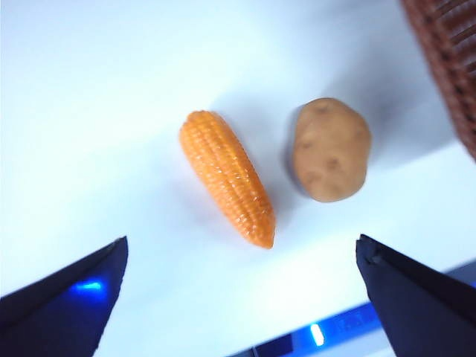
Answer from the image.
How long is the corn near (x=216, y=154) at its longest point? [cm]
13.2 cm
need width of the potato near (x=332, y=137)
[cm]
6.0 cm
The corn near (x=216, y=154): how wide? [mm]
42 mm
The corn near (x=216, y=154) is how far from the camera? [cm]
27.9 cm
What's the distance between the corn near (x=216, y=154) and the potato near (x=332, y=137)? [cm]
9.5 cm
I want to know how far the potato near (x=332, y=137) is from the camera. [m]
0.269 m
